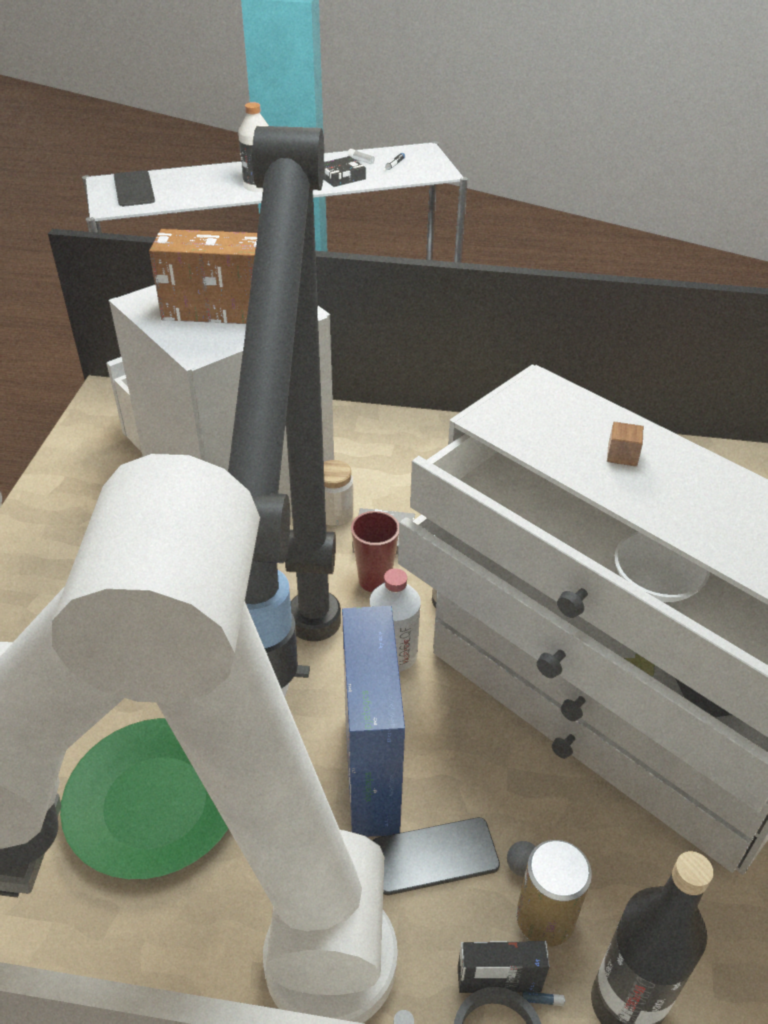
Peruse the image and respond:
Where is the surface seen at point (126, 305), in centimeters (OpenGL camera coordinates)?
(-37.4, 30.0, -135.3)

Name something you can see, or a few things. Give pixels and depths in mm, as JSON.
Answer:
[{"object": "plate", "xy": [139, 805], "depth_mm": 1144}, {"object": "can", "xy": [553, 892], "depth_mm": 949}]

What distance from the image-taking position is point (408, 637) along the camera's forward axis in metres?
1.258

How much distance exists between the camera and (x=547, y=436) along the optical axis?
1.035 m

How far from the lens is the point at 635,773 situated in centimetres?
112.1

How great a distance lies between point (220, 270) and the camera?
1.264 metres

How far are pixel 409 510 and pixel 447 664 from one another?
322 millimetres

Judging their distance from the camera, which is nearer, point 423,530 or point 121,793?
point 423,530

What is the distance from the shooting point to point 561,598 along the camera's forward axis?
0.907 m

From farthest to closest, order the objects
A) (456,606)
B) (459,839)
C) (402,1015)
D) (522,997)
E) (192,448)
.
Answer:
1. (192,448)
2. (456,606)
3. (459,839)
4. (522,997)
5. (402,1015)

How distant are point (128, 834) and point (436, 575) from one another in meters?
0.485

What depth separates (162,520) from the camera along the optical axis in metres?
0.561

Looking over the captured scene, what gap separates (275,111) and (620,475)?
7.219 ft

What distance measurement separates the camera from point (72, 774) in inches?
45.36

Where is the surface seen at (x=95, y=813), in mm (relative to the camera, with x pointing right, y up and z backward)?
(-351, -366, -1132)

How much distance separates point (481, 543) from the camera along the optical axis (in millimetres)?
1002

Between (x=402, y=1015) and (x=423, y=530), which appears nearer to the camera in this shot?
(x=402, y=1015)

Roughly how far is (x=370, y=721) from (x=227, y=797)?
28.8cm
